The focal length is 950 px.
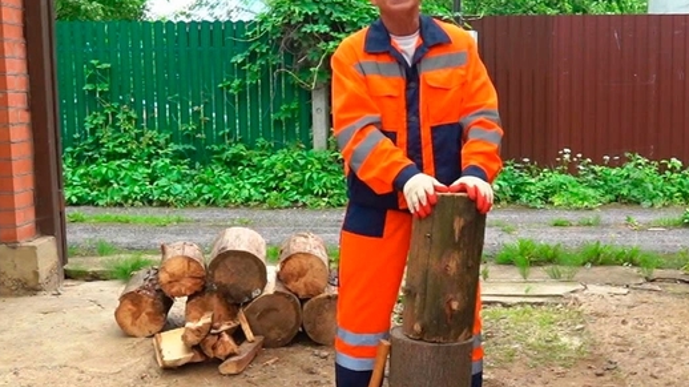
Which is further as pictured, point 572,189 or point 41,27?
point 572,189

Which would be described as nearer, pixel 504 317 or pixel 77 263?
pixel 504 317

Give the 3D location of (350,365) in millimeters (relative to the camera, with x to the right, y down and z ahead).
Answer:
(24, 656, 3605)

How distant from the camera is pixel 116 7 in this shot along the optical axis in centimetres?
1925

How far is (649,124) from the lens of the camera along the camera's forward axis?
12454 mm

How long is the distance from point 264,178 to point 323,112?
4.08 ft

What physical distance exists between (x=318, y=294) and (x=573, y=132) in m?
8.02

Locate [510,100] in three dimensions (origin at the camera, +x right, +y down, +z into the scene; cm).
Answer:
(220, -123, 1251)

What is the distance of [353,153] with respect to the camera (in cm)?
335

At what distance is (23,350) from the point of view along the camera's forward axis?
5153mm

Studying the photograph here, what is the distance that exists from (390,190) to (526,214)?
766cm

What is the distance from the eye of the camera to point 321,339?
5.25 m

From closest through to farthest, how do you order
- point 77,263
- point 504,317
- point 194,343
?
1. point 194,343
2. point 504,317
3. point 77,263

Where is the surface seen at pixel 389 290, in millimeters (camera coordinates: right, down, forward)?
(168, 365, 3546)

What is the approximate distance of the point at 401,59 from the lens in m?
3.42

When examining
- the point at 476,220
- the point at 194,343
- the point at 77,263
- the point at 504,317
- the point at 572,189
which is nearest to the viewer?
the point at 476,220

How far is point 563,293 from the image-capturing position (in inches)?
249

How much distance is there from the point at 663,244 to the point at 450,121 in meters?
5.82

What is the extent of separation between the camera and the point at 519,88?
41.0ft

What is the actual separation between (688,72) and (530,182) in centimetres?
273

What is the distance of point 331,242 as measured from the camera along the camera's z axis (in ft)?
28.9

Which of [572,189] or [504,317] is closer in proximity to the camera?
[504,317]

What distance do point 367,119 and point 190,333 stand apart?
1.96m
